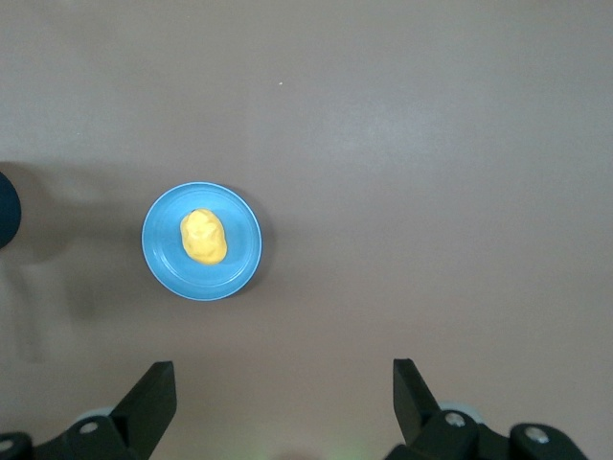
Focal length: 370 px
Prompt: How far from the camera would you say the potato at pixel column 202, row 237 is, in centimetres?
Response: 57.1

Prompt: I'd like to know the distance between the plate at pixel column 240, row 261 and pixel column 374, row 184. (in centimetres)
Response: 25.6

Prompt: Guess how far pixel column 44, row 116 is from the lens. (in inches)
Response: 23.7

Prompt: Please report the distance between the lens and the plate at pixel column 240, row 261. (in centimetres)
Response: 61.9

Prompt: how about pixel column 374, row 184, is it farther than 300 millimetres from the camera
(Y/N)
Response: Y

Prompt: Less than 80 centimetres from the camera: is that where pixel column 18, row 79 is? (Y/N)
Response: Y

